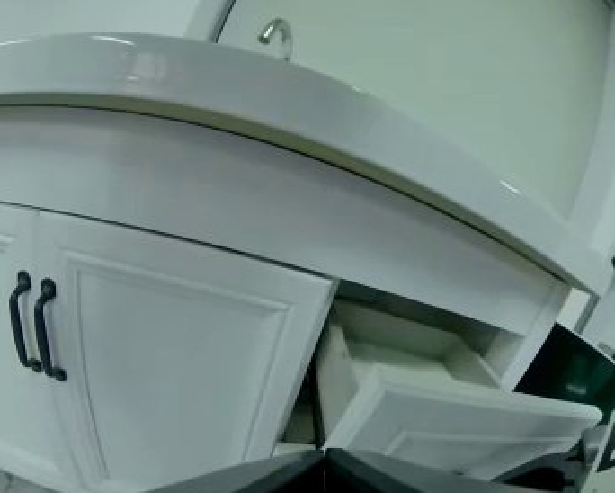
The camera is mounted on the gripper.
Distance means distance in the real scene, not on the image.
Q1. Now find how far point x=272, y=121 is from point x=522, y=215. Roughly is fine. Spell it out.
A1. Two hundred thirty-four millimetres.

Q2. Along the viewing direction, how far away is point x=187, y=108? Roughly is fine. Spell it out.
A2. One hundred eighty-eight millimetres.

Q3. Relative to the camera, is point x=272, y=121 farther off than point x=214, y=301? Write 1 for yes and 0 for no.
A3. 0

Q4. Distance, point x=360, y=141 to point x=263, y=342? Roughly is fine. Spell it out.
A4. Two hundred four millimetres.

Q5. Please report the distance between the lens and point x=432, y=175. Roughly is fine. Spell it out.
A5. Two hundred nine millimetres.

Q6. I'd like to know the distance between point x=432, y=175 and point x=214, y=301. Roughly is fine. Spell it out.
A6. Two hundred twenty millimetres.

Q7. depth of point x=522, y=215
Roughly is fine. Spell it out.
A7. Two hundred twenty-five millimetres.

Q8. For my depth test, please say which of point x=360, y=141 and point x=263, y=342 is the farther object.
A8. Point x=263, y=342.

